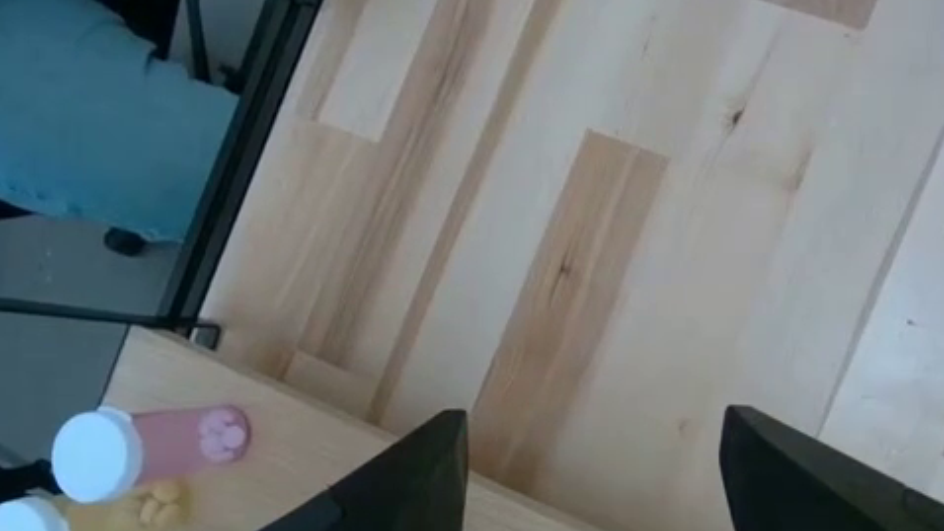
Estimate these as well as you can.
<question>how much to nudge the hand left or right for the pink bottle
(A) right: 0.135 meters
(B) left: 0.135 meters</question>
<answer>B</answer>
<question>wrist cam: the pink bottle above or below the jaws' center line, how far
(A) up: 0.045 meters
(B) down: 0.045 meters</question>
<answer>B</answer>
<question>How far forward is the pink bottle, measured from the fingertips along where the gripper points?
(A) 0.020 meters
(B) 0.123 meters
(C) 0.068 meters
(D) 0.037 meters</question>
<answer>C</answer>
